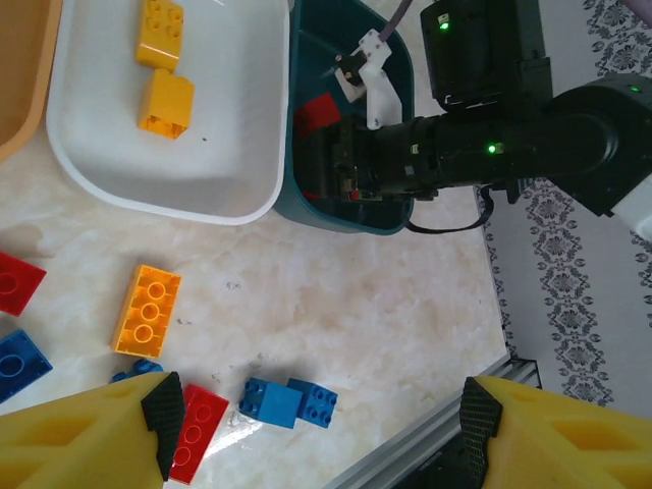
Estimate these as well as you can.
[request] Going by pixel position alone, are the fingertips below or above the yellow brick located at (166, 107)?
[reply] below
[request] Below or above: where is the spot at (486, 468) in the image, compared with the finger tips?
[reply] below
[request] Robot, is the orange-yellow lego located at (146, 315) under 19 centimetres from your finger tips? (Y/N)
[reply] N
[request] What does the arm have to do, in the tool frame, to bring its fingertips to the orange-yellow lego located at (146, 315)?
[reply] left 13.0 centimetres, then down 10.2 centimetres, then forward 17.2 centimetres
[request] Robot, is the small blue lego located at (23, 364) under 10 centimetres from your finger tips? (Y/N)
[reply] N
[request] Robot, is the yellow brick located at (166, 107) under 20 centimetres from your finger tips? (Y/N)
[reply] N
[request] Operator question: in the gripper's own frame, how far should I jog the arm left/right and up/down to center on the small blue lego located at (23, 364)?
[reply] left 18.4 centimetres, then down 10.0 centimetres
